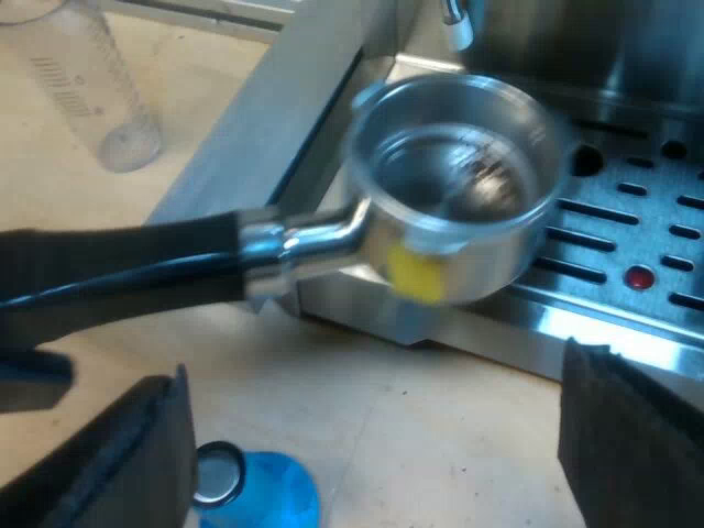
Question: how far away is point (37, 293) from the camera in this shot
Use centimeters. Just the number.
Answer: 19.2

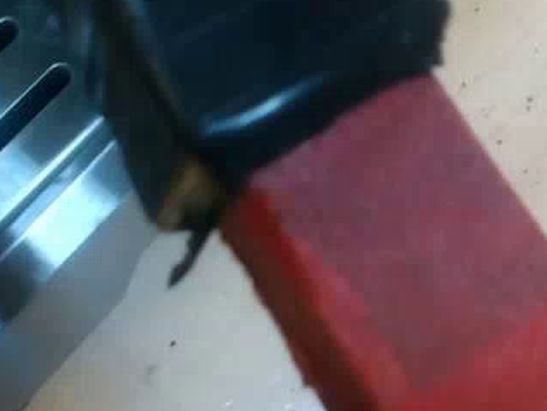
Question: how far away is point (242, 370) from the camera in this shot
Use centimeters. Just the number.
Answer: 27.2

